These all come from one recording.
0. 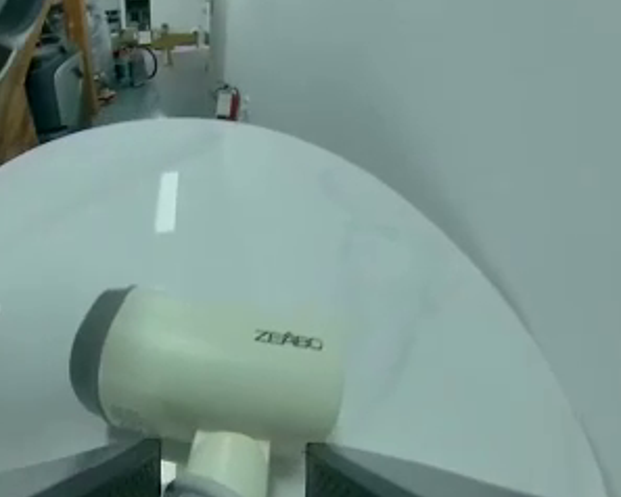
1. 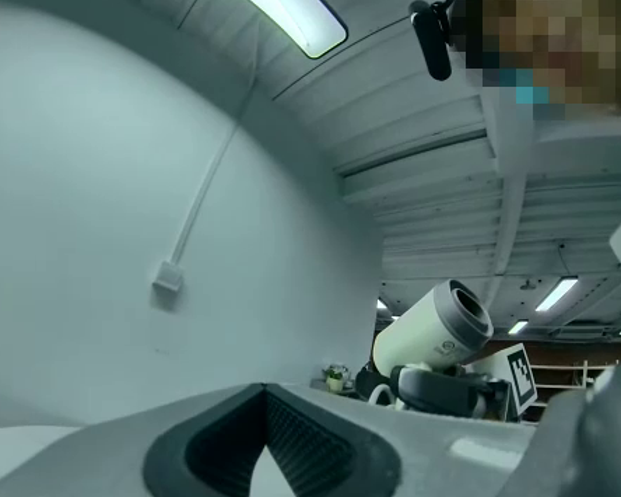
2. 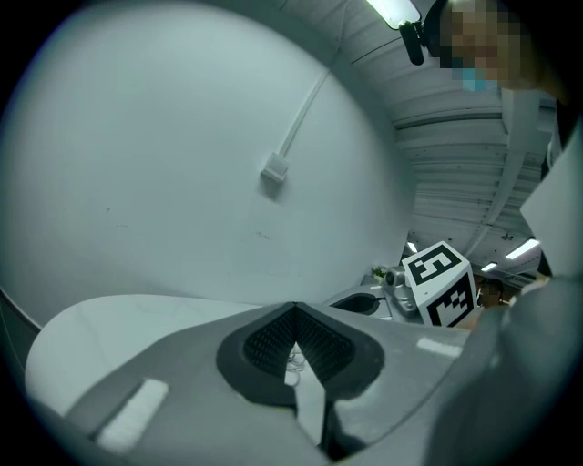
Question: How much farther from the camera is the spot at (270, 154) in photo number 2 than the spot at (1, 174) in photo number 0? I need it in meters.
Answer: 0.185 m

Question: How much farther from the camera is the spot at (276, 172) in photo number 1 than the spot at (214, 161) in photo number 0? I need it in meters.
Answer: 0.694 m

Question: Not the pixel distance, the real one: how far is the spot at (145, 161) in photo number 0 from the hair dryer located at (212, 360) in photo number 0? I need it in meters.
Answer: ~0.336 m

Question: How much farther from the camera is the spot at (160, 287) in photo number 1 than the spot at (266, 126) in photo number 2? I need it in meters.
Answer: 0.105 m

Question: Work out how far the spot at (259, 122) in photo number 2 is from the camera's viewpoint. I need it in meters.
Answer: ~0.430 m

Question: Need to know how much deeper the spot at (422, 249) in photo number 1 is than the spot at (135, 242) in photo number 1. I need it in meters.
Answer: ~1.898 m

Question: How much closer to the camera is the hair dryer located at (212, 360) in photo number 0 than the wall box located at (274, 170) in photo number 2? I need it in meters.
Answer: 0.347 m

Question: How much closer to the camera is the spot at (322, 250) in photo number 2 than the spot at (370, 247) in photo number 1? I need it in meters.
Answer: 1.260 m

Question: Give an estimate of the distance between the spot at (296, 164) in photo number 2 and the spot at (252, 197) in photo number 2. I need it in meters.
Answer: ~0.236 m

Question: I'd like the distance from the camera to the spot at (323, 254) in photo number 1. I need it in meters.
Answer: ~1.327 m

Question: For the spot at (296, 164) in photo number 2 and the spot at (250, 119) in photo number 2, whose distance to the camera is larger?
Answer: the spot at (296, 164) in photo number 2

